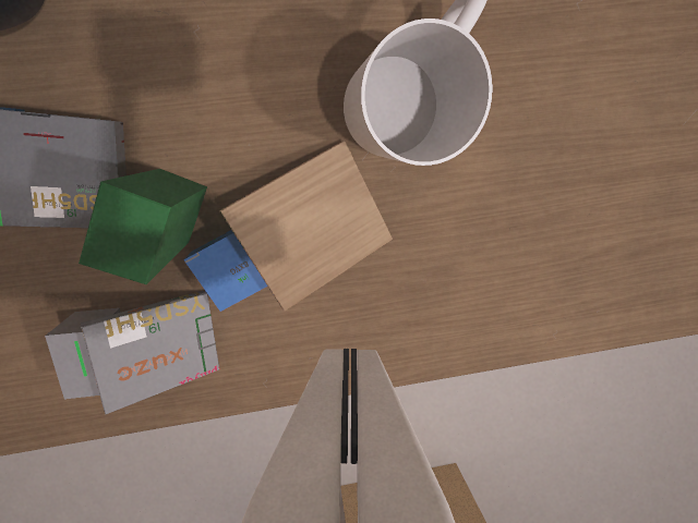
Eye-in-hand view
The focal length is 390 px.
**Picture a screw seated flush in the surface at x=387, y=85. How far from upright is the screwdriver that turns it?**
0 degrees.

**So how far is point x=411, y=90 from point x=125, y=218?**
8 inches.

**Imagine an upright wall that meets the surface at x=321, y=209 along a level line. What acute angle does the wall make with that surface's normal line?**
16 degrees.

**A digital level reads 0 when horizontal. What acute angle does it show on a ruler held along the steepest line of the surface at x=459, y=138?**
89 degrees.

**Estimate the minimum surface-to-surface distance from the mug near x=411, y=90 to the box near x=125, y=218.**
4 inches.

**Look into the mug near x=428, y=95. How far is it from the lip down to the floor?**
3 inches.

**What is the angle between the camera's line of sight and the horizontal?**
71 degrees.

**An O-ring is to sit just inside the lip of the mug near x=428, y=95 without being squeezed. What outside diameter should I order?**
3 inches.

